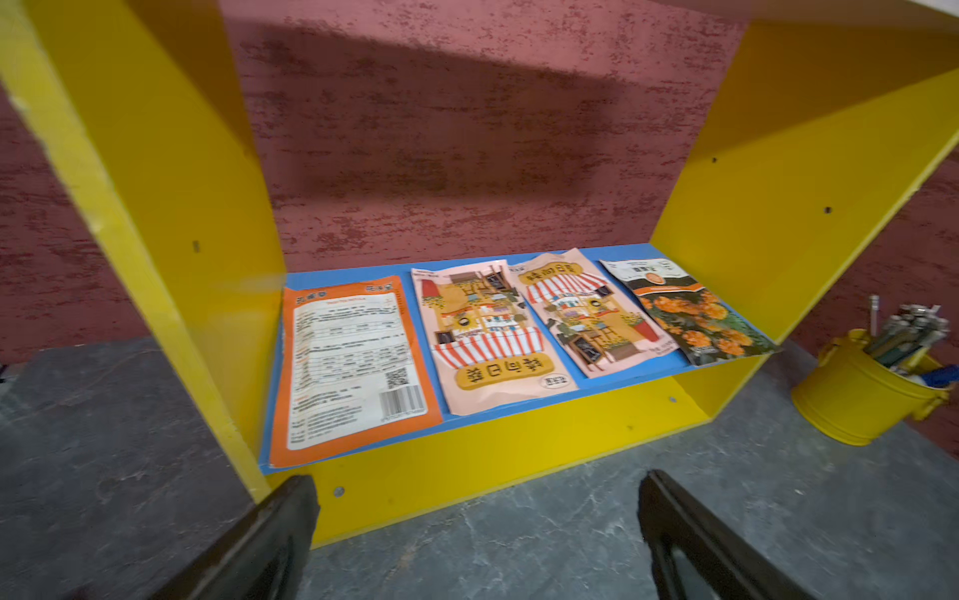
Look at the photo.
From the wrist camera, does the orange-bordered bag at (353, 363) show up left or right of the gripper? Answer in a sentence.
To line up with the orange-bordered bag at (353, 363), the gripper must shift left.
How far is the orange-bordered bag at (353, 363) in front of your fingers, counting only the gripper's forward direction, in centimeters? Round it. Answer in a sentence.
The approach depth from the fingertips to the orange-bordered bag at (353, 363) is about 16 cm.
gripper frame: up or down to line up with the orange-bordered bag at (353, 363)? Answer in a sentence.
In the gripper's frame, the vertical direction toward the orange-bordered bag at (353, 363) is down.
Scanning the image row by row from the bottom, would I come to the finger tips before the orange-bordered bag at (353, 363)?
Yes.
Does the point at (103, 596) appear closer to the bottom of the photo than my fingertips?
Yes.
